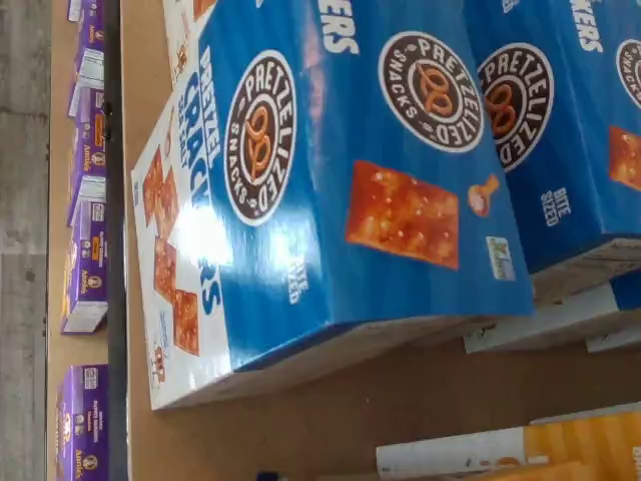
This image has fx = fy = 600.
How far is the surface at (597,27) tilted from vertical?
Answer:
85°
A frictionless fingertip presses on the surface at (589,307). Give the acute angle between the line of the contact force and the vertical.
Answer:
84°
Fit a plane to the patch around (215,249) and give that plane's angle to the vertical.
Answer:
2°
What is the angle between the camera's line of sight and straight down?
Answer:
34°
